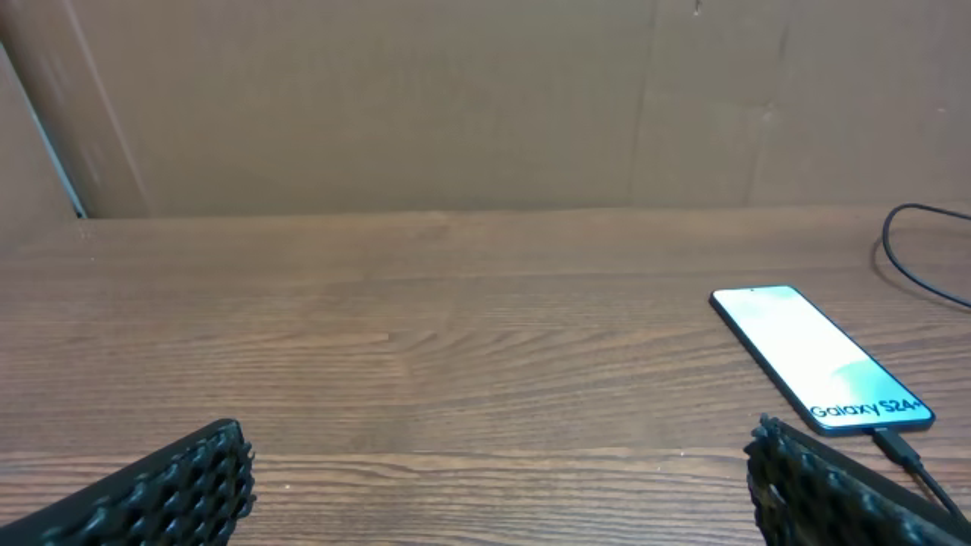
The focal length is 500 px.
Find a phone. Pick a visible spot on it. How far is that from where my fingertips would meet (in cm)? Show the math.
Where the fingertips would meet: pixel (482, 448), depth ~ 9.5 cm
Phone: pixel (817, 360), depth ~ 34.7 cm
Ahead = object depth - fingertip depth = 34.7 - 9.5 = 25.2 cm
Right of the fingertips ~ 23.5 cm
Down from the fingertips ~ 2.7 cm
Total distance = sqrt(ahead**2 + right**2 + down**2) = sqrt(25.2**2 + 23.5**2 + 2.7**2) = 34.6 cm
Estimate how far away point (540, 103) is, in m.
0.555
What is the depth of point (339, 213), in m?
0.643
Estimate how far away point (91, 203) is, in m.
0.657
